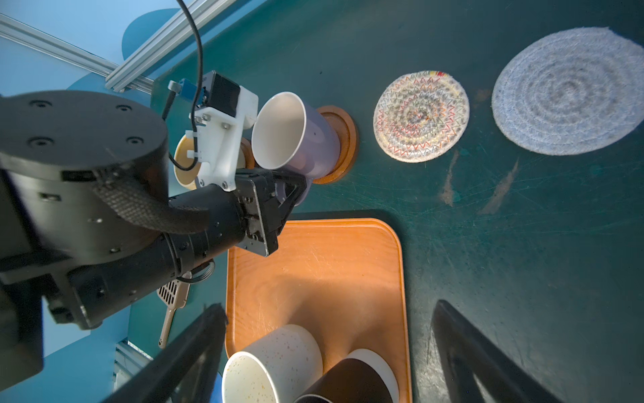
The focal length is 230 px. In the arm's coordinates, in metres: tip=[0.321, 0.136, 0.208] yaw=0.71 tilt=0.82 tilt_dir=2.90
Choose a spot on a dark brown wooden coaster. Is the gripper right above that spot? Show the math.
Dark brown wooden coaster: pixel (343, 146)
Spot straight below the gripper: (412, 259)
Offset right in the picture ≈ -0.078 m
Offset up in the picture ≈ 0.138 m
Picture right, in the arm's axes = (cos(yaw), sin(yaw)) = (cos(0.71), sin(0.71)) = (0.758, 0.652)
Picture up, in the arm's axes = (-sin(yaw), cos(yaw)) = (-0.652, 0.758)
Move = offset right · picture right + offset up · picture up = -0.078 · (0.758, 0.652) + 0.138 · (-0.652, 0.758) = (-0.149, 0.054) m
New position = tip + move = (0.321, 0.136) + (-0.149, 0.054) = (0.172, 0.190) m
Length of the move = √((-0.149)² + 0.054²) = 0.158 m
Lined up (within 0.02 m)? 0.158 ≥ 0.02, so no
